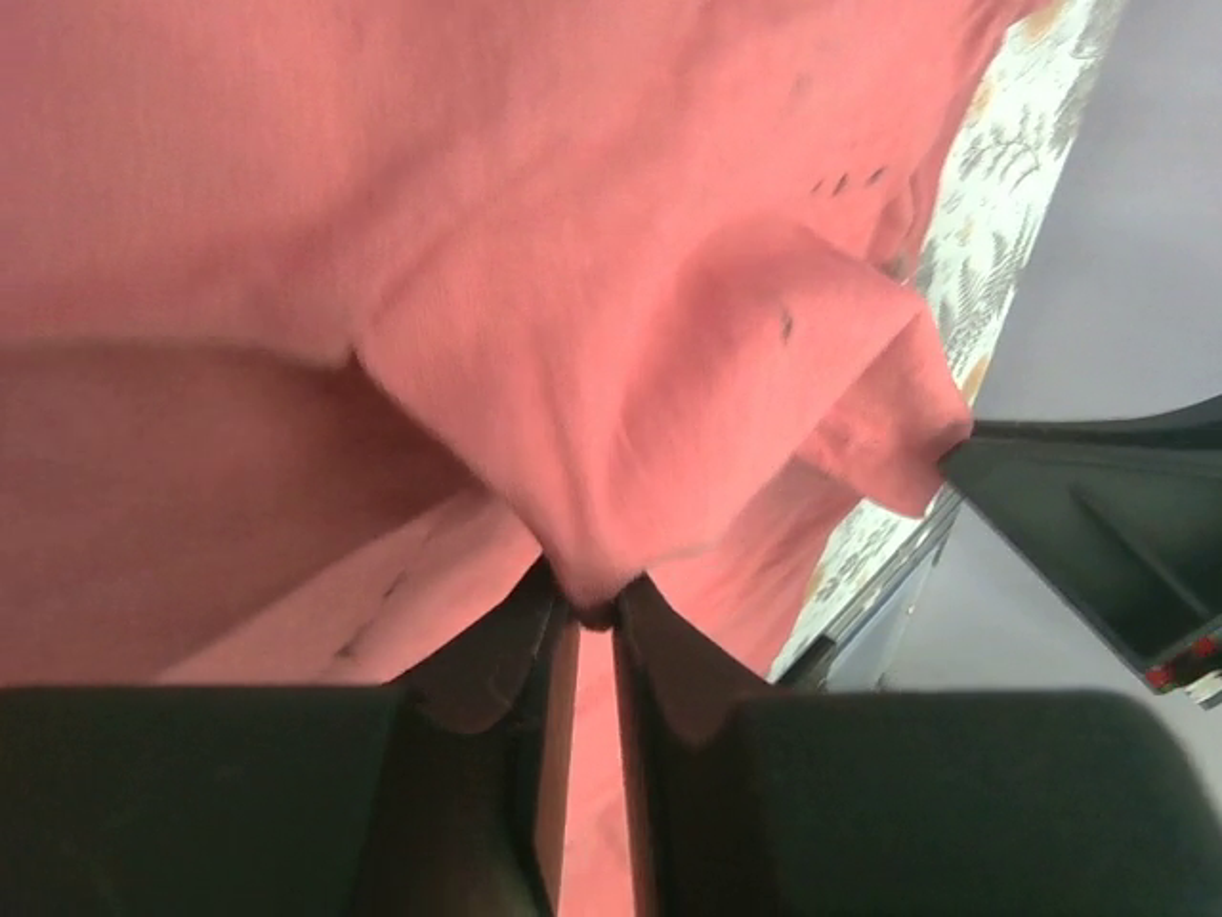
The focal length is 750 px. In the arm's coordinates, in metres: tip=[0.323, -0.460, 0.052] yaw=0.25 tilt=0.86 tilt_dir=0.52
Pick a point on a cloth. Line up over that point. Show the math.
Cloth: pixel (401, 297)
Where the gripper would land: (490, 491)
Error right in the picture ≈ -0.017 m
Error up in the picture ≈ 0.054 m
Picture right, in the arm's axes = (cos(yaw), sin(yaw)) = (cos(0.25), sin(0.25)) = (0.969, 0.247)
Picture up, in the arm's axes = (-sin(yaw), cos(yaw)) = (-0.247, 0.969)
Move = error right · picture right + error up · picture up = -0.017 · (0.969, 0.247) + 0.054 · (-0.247, 0.969) = (-0.030, 0.048) m
New position = tip + move = (0.323, -0.460) + (-0.030, 0.048) = (0.293, -0.412) m
Distance to move = √((-0.030)² + 0.048²) = 0.057 m
Already lined up (within 0.02 m)? 0.057 ≥ 0.02, so no
